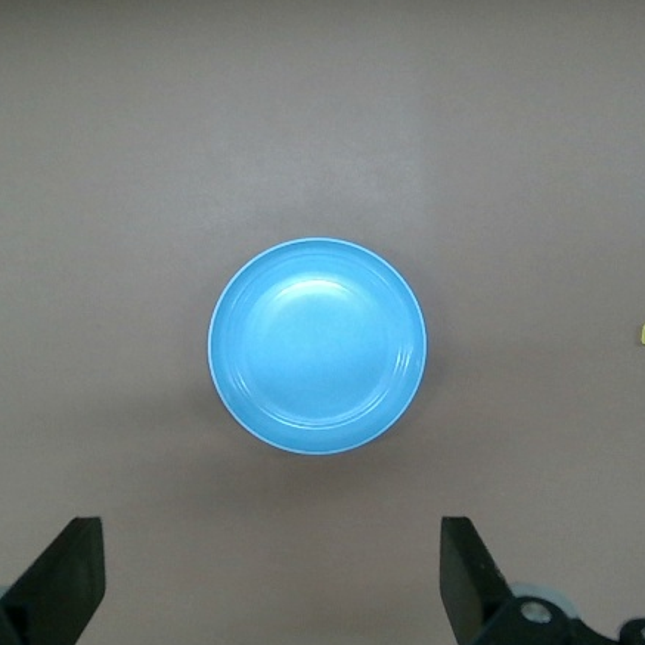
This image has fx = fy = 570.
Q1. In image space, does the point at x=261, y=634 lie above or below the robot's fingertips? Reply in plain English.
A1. The point at x=261, y=634 appears below the robot's fingertips in the image.

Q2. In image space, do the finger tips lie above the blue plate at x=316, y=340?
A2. No.

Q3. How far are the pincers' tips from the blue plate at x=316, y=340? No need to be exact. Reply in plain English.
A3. The blue plate is 37 cm away.

